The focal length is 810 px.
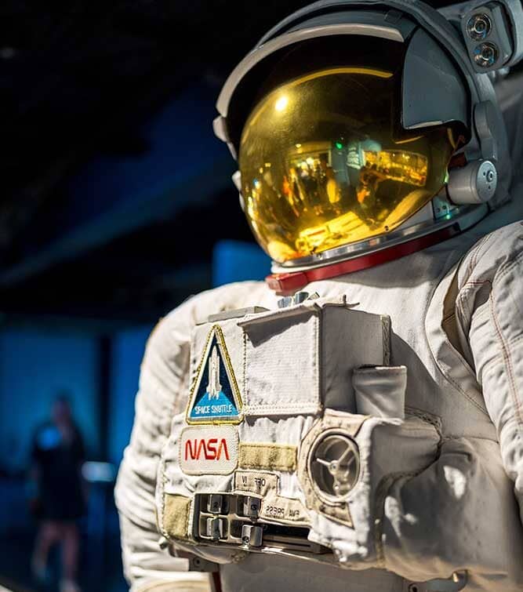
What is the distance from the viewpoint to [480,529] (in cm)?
85

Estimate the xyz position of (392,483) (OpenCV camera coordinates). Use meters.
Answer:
(0.14, 0.20, 0.86)

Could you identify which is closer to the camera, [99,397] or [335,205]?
[335,205]

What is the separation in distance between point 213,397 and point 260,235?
26 cm

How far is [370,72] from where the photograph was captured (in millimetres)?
1060

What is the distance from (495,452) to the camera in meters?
0.93

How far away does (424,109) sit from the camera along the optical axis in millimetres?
1023

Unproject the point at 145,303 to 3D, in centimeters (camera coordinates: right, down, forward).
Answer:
(-102, 7, 713)

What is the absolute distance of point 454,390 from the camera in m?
0.96

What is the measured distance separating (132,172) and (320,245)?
2.44 metres

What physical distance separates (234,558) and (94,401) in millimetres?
7258

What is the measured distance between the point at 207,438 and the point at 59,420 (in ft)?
11.1

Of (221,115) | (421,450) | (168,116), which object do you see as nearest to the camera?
(421,450)

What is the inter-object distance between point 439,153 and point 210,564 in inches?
25.5

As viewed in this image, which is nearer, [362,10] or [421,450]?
[421,450]

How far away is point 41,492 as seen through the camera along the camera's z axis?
415 centimetres

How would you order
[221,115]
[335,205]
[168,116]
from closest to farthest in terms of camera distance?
[335,205]
[221,115]
[168,116]

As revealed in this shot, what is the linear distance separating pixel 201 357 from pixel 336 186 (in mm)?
297

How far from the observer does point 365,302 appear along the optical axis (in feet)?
3.47

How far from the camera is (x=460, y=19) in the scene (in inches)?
44.6

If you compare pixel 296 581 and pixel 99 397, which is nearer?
pixel 296 581

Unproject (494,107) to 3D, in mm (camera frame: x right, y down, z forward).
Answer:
(314, -254, 1093)

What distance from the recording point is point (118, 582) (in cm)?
406
